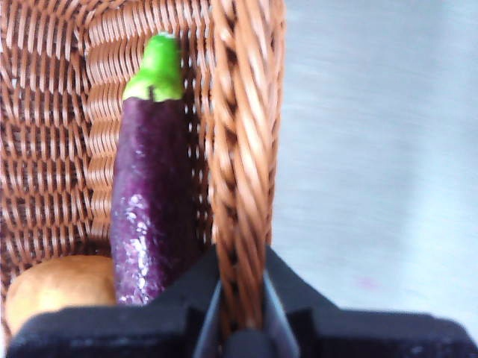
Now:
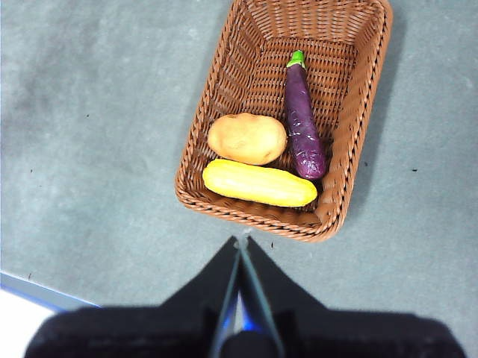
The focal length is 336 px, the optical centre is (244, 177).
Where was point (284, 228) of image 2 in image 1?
out of view
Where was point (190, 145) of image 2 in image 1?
hidden
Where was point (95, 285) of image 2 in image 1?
out of view
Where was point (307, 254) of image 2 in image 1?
out of view
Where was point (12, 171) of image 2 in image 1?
out of view
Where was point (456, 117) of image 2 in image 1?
out of view
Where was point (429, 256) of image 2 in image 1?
out of view
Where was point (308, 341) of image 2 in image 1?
on the gripper
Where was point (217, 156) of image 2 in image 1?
hidden
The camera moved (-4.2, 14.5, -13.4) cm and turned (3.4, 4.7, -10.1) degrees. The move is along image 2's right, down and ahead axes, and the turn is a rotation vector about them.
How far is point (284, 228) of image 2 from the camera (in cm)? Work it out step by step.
In image 1: out of view, so can't triangulate
Depth by eye ≈ 34.2 cm
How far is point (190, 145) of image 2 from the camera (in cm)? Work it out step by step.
In image 1: hidden, so can't triangulate
Depth by eye ≈ 38.9 cm
